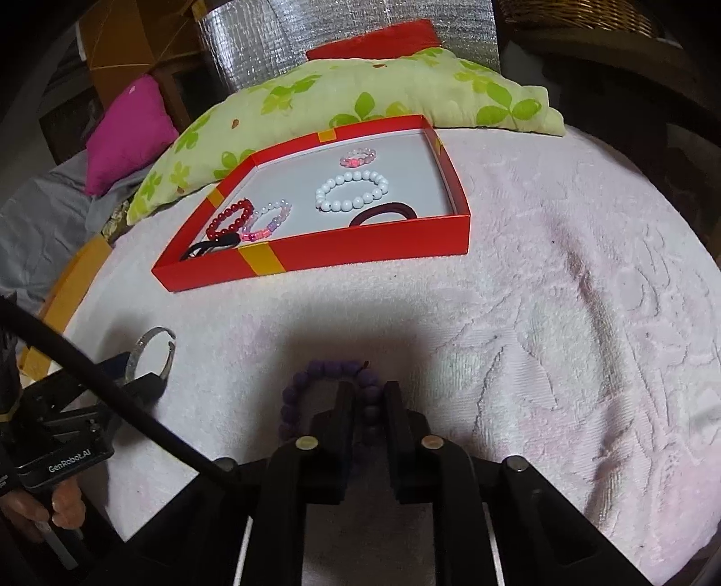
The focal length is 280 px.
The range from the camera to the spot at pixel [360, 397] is 5 inches.
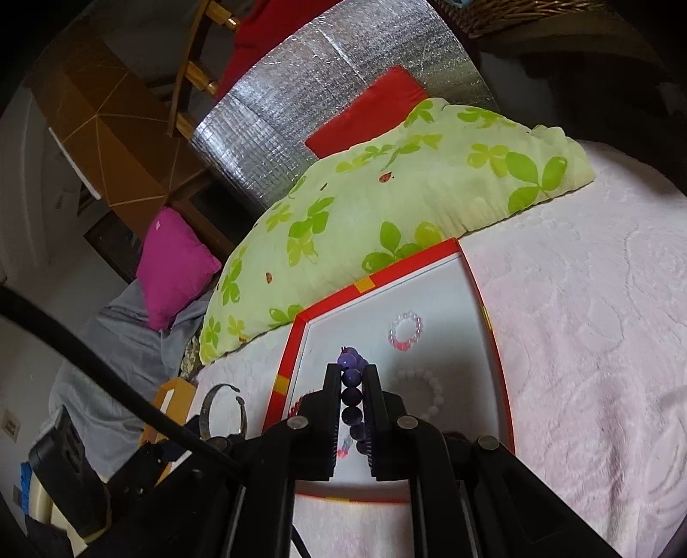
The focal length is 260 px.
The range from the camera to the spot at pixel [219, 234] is 36 inches.
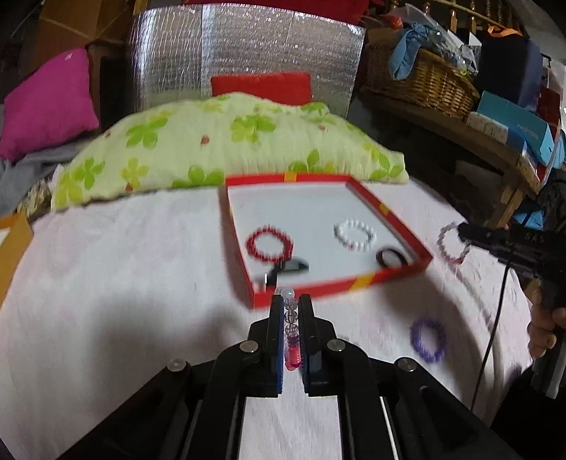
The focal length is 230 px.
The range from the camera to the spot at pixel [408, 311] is 10 inches.
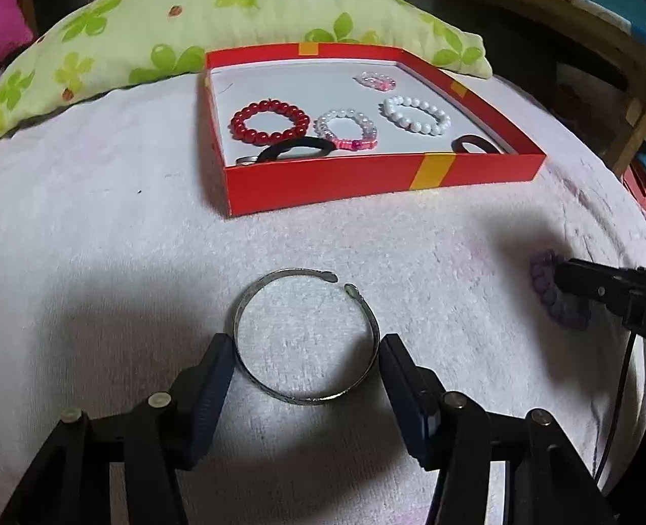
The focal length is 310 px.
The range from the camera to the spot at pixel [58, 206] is 6 inches.
